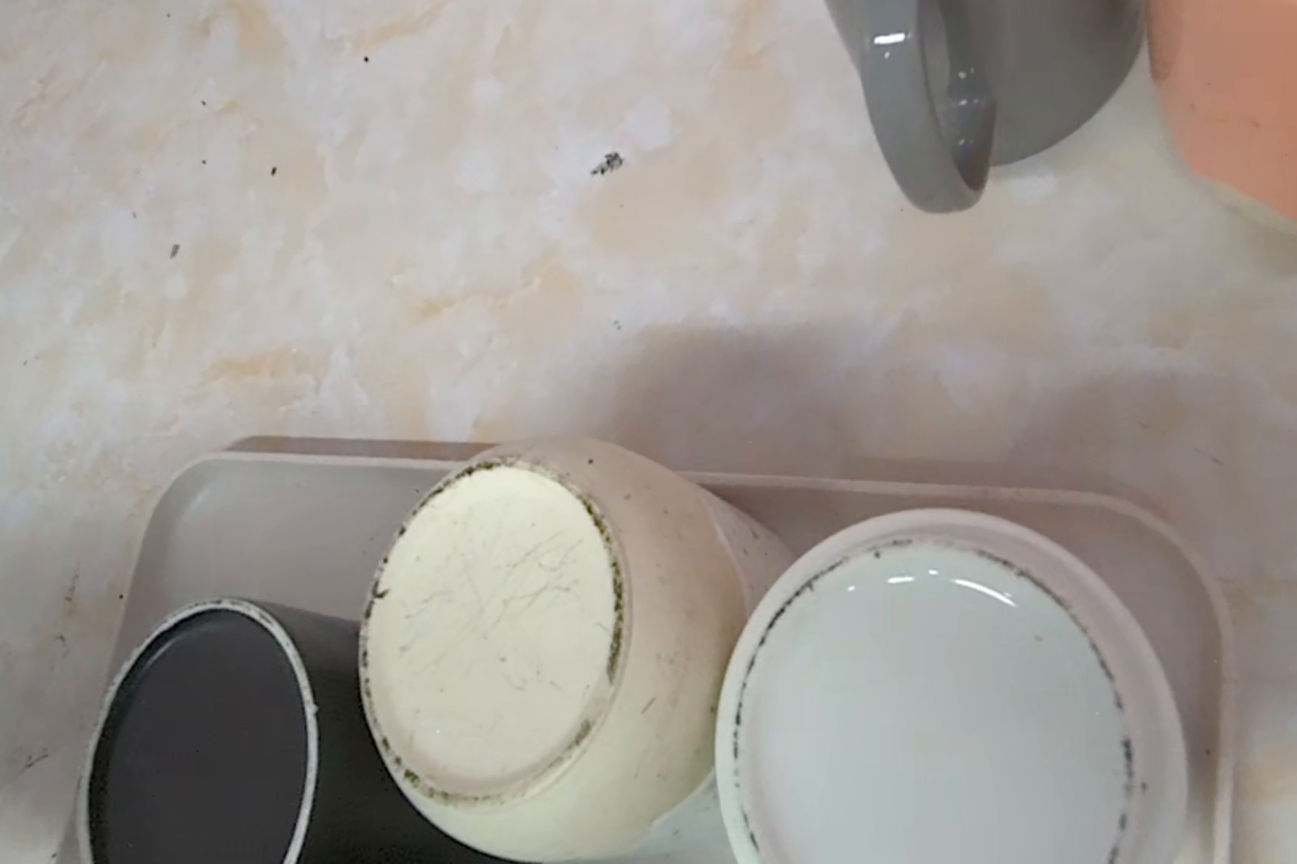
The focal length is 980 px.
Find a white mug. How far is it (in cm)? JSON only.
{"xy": [567, 590], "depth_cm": 19.7}
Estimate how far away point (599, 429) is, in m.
0.321
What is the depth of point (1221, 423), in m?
0.238
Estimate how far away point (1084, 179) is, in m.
0.268
